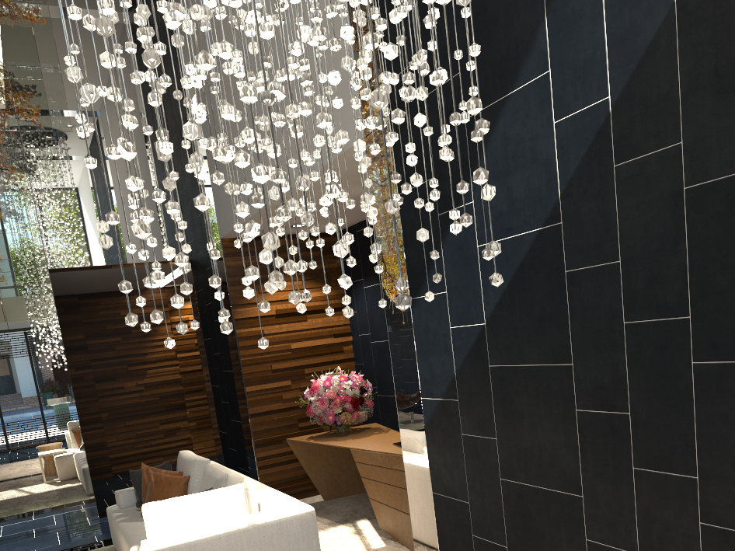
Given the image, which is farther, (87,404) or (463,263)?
(87,404)

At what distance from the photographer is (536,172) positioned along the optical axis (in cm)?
288

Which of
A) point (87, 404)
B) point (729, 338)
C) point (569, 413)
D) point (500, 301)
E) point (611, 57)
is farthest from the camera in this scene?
point (87, 404)

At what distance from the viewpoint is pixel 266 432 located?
689 cm

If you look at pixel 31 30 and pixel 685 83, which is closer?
pixel 685 83

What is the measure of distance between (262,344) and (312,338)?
5081 millimetres

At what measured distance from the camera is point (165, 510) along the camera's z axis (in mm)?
3785

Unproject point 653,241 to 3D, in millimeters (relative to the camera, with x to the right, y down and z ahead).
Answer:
(972, -110, 2374)

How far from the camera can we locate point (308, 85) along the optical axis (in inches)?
76.4

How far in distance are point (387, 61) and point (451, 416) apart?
1877mm

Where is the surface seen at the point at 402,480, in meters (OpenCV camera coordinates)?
(0.27, 1.56, 5.01)

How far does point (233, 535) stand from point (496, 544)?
155 centimetres

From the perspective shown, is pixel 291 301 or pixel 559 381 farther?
pixel 559 381

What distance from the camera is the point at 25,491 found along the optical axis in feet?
22.9

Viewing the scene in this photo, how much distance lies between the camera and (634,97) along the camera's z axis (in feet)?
8.04

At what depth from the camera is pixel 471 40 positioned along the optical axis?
3229mm

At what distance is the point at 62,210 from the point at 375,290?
3.54m

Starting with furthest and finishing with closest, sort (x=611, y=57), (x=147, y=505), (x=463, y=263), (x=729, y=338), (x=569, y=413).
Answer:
(x=147, y=505)
(x=463, y=263)
(x=569, y=413)
(x=611, y=57)
(x=729, y=338)

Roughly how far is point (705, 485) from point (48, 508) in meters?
7.01

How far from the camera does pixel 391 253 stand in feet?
13.0

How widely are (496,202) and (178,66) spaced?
212 inches

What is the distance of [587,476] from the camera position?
8.68 feet

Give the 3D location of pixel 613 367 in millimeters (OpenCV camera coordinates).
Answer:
(931, 339, 2526)
